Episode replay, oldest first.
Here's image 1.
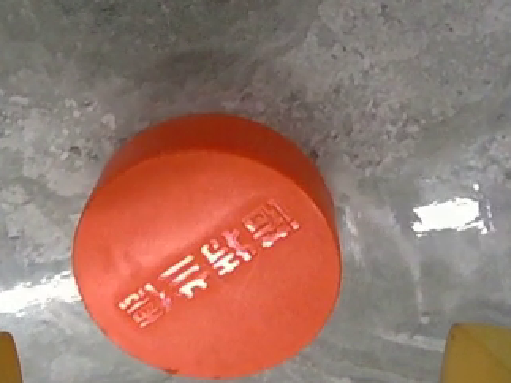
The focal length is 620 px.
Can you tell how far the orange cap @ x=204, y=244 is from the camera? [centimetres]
11.2 centimetres
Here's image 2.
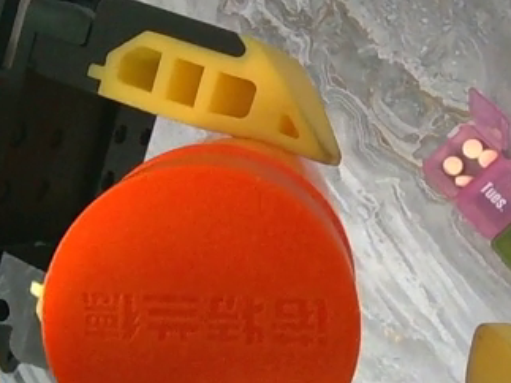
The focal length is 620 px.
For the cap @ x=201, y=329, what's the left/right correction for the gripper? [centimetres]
0.5 centimetres left
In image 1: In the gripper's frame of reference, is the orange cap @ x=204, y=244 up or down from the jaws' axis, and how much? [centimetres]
0.4 centimetres up
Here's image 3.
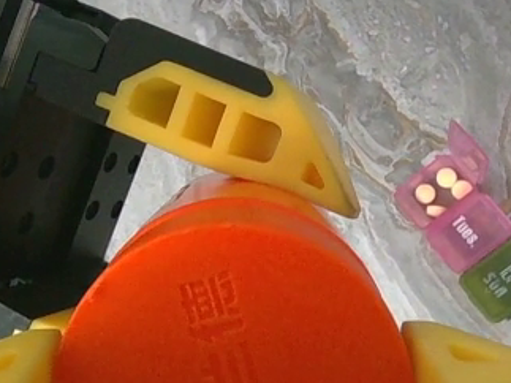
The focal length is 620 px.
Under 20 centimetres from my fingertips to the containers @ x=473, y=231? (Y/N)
N
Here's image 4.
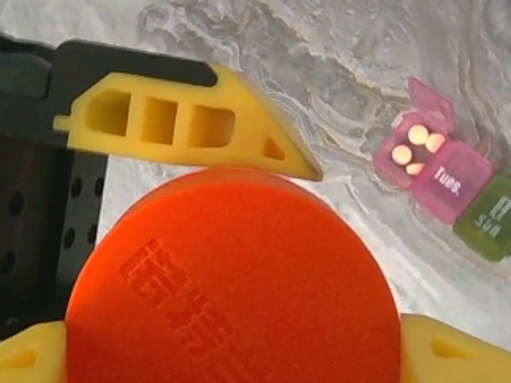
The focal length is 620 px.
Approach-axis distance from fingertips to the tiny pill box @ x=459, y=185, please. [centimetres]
21.1 centimetres
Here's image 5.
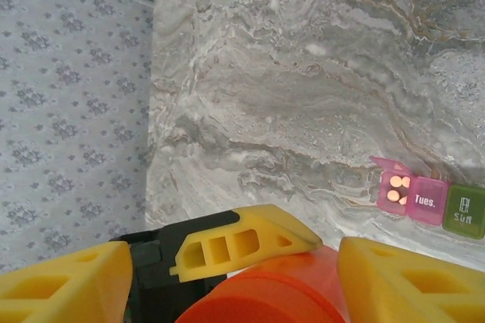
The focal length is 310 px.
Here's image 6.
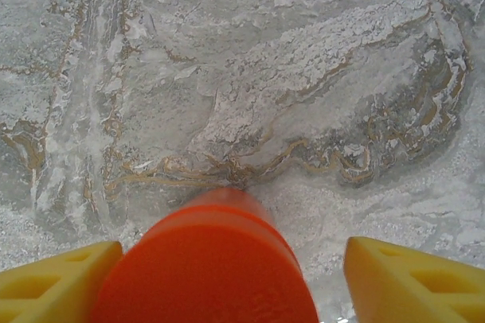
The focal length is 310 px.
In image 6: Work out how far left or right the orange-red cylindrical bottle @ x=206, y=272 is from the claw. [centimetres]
0.7 centimetres left
